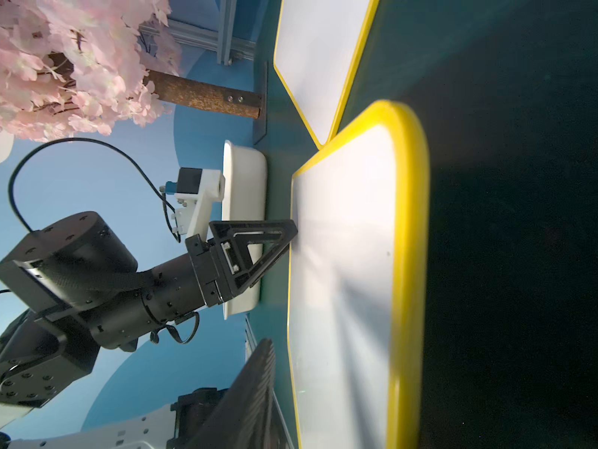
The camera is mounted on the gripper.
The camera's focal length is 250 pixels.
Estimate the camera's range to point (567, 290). 7.6 cm
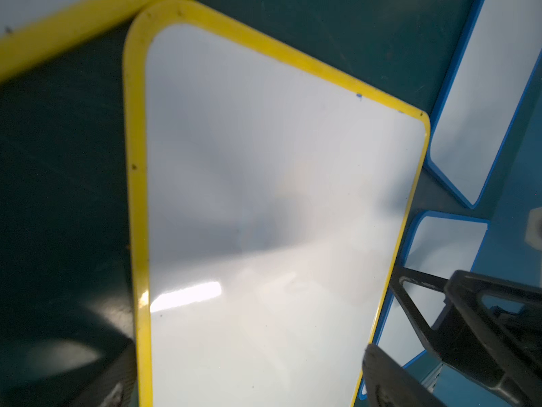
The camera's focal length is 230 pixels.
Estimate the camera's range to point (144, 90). 6.9 cm
